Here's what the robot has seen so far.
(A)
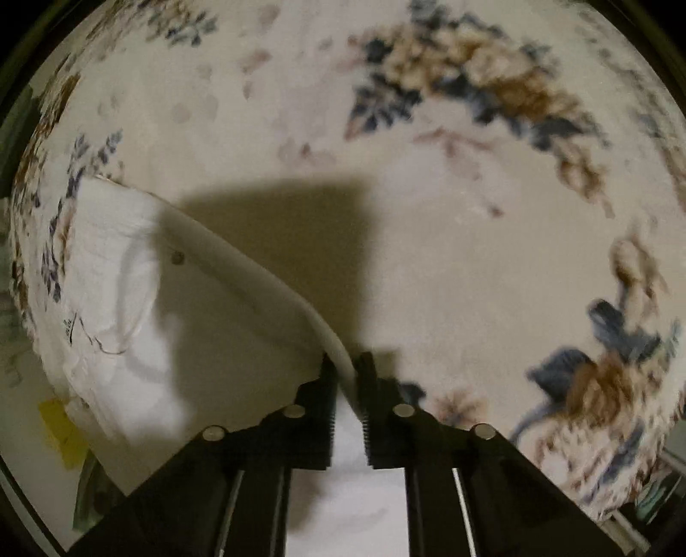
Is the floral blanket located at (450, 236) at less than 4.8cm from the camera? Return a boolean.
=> false
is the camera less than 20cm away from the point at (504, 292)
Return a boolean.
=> true
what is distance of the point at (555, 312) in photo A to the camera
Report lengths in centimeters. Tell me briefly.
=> 10.4cm or so.
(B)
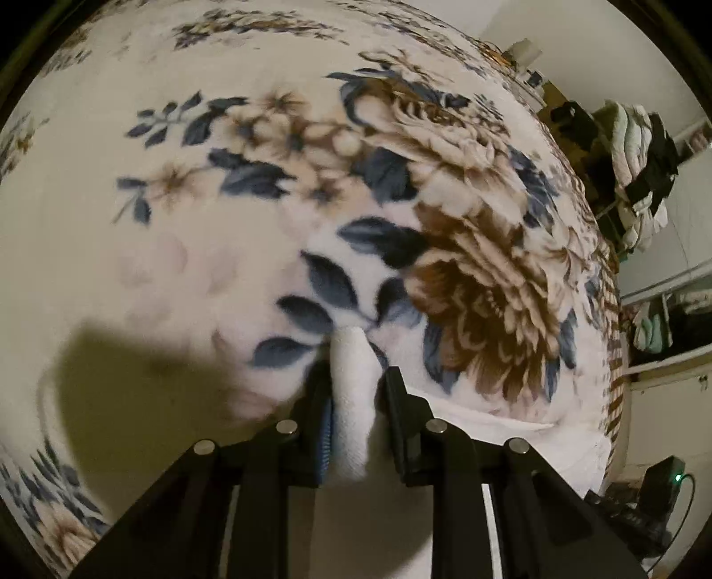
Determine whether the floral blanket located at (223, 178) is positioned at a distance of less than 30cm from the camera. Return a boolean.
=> true
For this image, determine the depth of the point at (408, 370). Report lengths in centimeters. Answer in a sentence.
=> I'd say 14.4cm.
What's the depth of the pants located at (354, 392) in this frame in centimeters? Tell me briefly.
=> About 10.8cm.
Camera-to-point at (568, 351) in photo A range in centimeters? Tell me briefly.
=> Roughly 10.3cm.
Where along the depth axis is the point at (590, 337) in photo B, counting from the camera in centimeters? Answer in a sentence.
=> It's roughly 24.6cm from the lens.
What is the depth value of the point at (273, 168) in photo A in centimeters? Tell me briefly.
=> Approximately 10.9cm.
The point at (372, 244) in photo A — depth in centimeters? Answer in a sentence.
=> The depth is 10.8cm.
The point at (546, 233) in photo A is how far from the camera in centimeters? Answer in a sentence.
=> It's roughly 10.4cm from the lens.
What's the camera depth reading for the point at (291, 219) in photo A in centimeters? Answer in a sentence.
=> It's roughly 10.9cm from the lens.
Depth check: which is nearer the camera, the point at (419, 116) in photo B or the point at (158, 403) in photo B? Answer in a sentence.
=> The point at (158, 403) in photo B is nearer.
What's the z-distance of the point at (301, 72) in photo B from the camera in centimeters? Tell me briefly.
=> 18.0cm or so.
